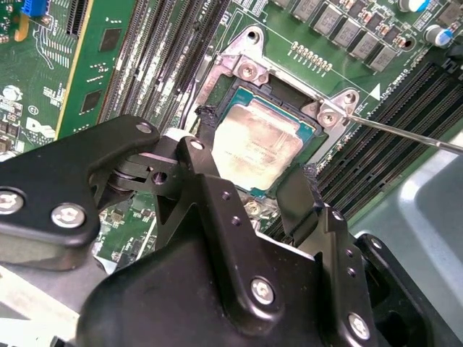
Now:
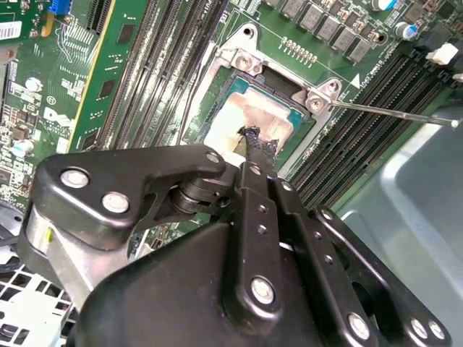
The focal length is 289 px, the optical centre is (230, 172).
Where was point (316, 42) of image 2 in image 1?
[331, 48]
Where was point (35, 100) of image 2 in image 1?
[16, 110]
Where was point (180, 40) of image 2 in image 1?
[174, 45]
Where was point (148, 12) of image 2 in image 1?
[137, 13]
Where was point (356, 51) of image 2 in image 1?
[378, 59]
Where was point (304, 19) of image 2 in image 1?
[319, 22]
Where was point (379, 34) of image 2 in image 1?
[406, 39]
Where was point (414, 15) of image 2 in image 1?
[449, 17]
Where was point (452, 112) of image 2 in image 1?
out of view
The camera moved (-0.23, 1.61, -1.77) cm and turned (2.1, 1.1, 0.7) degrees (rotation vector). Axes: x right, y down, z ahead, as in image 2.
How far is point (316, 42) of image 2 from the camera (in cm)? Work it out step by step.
Same point in image 1: (331, 48)
Lens distortion: small
Corrected for the turn = (331, 48) rotated by (-2.1, -1.1, -0.7) degrees = (322, 60)
Parallax in y = 60 - 42 = 18 px
Pixels from centre = 60 - 172 = -112 px
Depth = (focal length · move down - pixels from centre · move ahead) / parallax = (289 · 1.61 - (-112) · (-1.77)) / 18 = (465.29 - 198.24) / 18 = 267.05 / 18 = 14.8 cm
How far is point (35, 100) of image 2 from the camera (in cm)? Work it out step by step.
Same point in image 1: (16, 110)
Lens distortion: small
Corrected for the turn = (16, 110) rotated by (-2.1, -1.1, -0.7) degrees = (8, 123)
Parallax in x = 8 - 35 = -27 px
Pixels from centre = 8 - 230 = -222 px
Depth = (focal length · move right - pixels from centre · move ahead) / parallax = (289 · (-0.23) - (-222) · (-1.77)) / (-27) = (-66.47 - 392.94) / (-27) = -459.41 / (-27) = 17.0 cm
